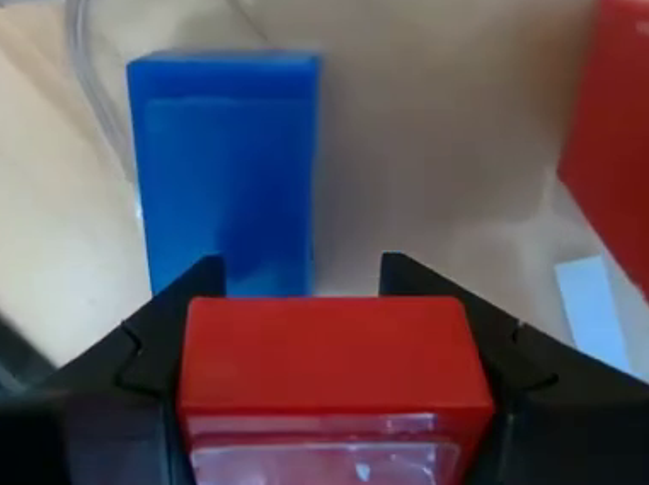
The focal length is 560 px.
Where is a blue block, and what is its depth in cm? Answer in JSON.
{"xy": [227, 164], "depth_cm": 10.3}
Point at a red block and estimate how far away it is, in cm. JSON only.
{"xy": [329, 376], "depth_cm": 6.3}
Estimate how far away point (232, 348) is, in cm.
6.7
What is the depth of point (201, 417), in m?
0.06
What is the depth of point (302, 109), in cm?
9.6
